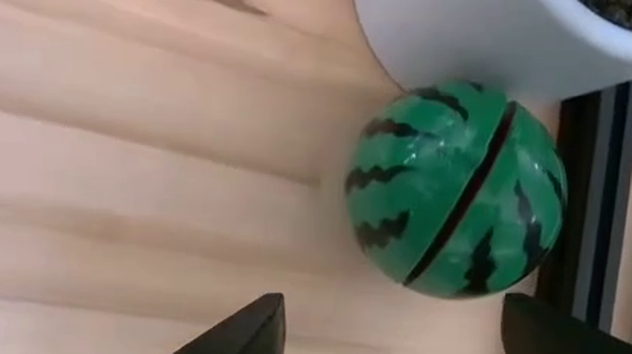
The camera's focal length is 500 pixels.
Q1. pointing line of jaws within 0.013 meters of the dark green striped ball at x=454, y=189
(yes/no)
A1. no

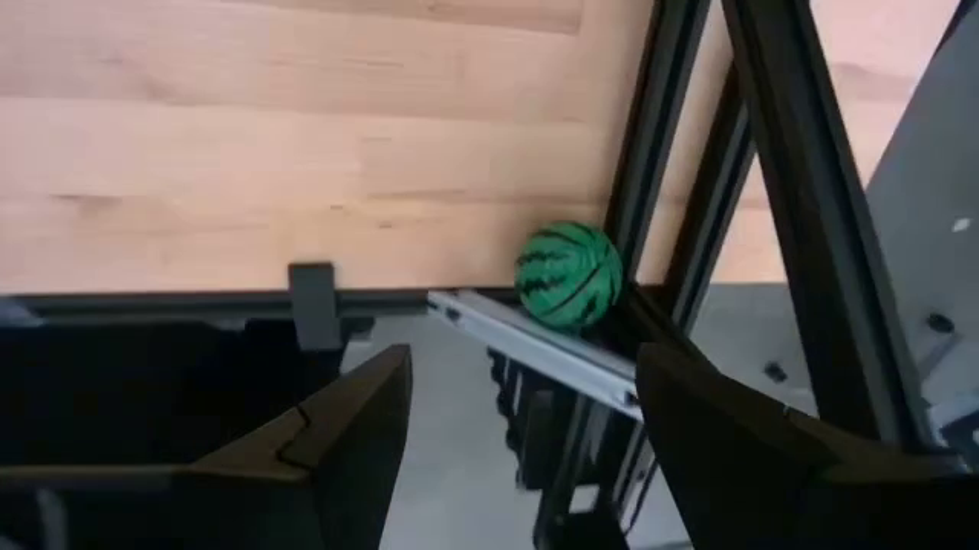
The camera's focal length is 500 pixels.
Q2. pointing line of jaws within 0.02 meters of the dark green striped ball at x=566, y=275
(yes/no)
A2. no

